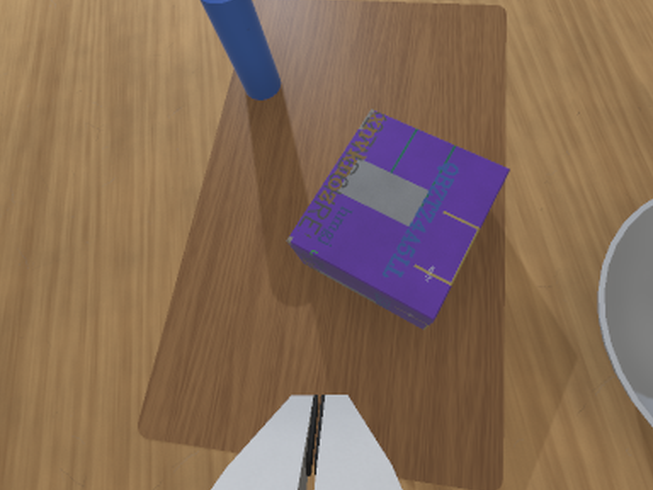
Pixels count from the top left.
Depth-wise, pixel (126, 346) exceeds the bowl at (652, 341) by 5 centimeters.
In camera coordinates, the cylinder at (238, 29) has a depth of 26 centimeters.
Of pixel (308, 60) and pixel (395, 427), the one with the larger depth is pixel (308, 60).
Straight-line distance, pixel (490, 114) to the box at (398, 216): 14 centimeters.
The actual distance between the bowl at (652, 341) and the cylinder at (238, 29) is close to 32 centimeters.
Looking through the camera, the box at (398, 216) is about 22 centimeters away.
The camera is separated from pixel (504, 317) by 24 centimeters.
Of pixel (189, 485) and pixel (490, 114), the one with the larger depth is pixel (490, 114).
